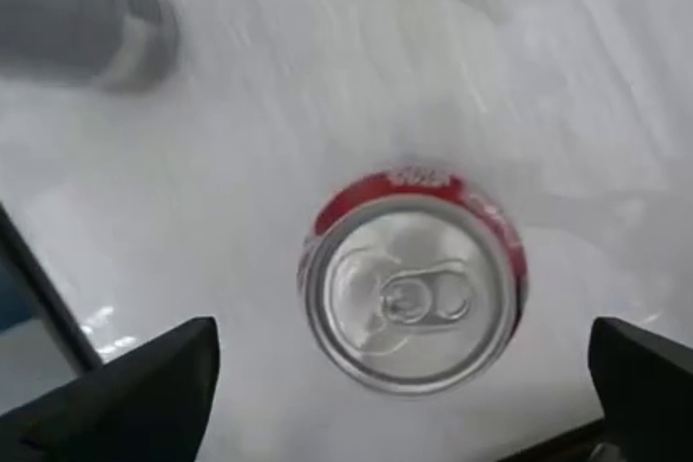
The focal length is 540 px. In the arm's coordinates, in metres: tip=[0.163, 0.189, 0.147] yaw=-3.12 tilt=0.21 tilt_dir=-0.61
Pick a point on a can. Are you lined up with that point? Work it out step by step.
Can: at (410, 300)
Spot straight below the gripper: (418, 298)
Offset right in the picture ≈ -0.002 m
Offset up in the picture ≈ -0.001 m
Picture right, in the arm's axes = (cos(yaw), sin(yaw)) = (cos(-3.12), sin(-3.12)) = (-1.000, -0.022)
Picture up, in the arm's axes = (-sin(yaw), cos(yaw)) = (0.022, -1.000)
Move = offset right × picture right + offset up × picture up = -0.002 × (-1.000, -0.022) + (-0.001) × (0.022, -1.000) = (0.002, 0.001) m
Target = tip + move = (0.163, 0.189) + (0.002, 0.001) = (0.165, 0.190) m
Length of the move = √(0.002² + 0.001²) = 0.002 m
Lined up (within 0.02 m)? 0.002 < 0.02, so yes
